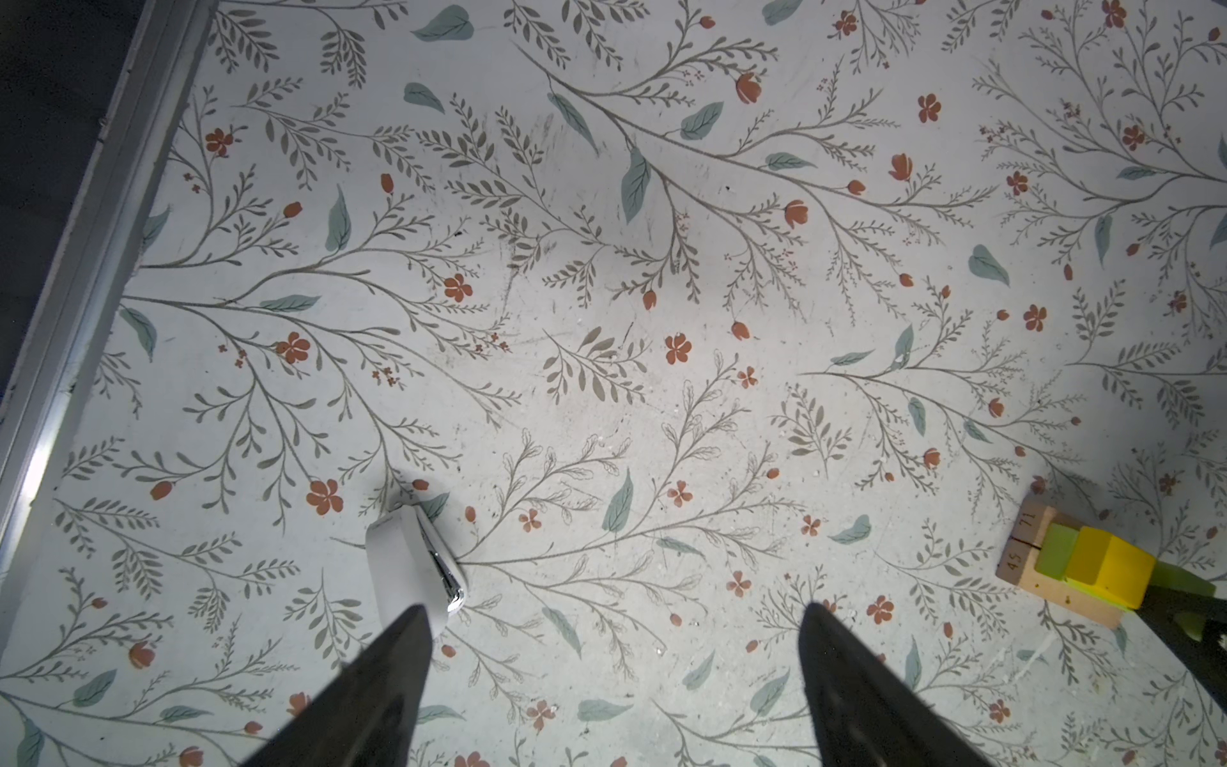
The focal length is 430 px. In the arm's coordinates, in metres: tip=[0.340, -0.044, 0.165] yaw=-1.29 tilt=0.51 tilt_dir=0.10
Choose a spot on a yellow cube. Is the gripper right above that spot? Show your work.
Yellow cube: at (1109, 568)
Going straight down, the gripper lands at: (582, 489)
Error right in the image ≈ 0.283 m
Error up in the image ≈ -0.039 m
Image right, in the arm's axes = (cos(yaw), sin(yaw)) = (cos(-1.29), sin(-1.29)) = (0.277, -0.961)
Image up, in the arm's axes = (-sin(yaw), cos(yaw)) = (0.961, 0.277)
Move = error right × image right + error up × image up = 0.283 × (0.277, -0.961) + (-0.039) × (0.961, 0.277) = (0.041, -0.283) m
Target = tip + move = (0.340, -0.044) + (0.041, -0.283) = (0.381, -0.327) m
Distance to move = √(0.041² + (-0.283)²) = 0.286 m
Lined up (within 0.02 m)? 0.286 ≥ 0.02, so no
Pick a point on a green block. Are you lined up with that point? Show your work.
Green block: at (1063, 536)
Going straight down, the gripper lands at: (582, 489)
Error right in the image ≈ 0.282 m
Error up in the image ≈ -0.028 m
Image right, in the arm's axes = (cos(yaw), sin(yaw)) = (cos(-1.29), sin(-1.29)) = (0.277, -0.961)
Image up, in the arm's axes = (-sin(yaw), cos(yaw)) = (0.961, 0.277)
Move = error right × image right + error up × image up = 0.282 × (0.277, -0.961) + (-0.028) × (0.961, 0.277) = (0.051, -0.279) m
Target = tip + move = (0.340, -0.044) + (0.051, -0.279) = (0.391, -0.323) m
Distance to move = √(0.051² + (-0.279)²) = 0.284 m
Lined up (within 0.02 m)? 0.284 ≥ 0.02, so no
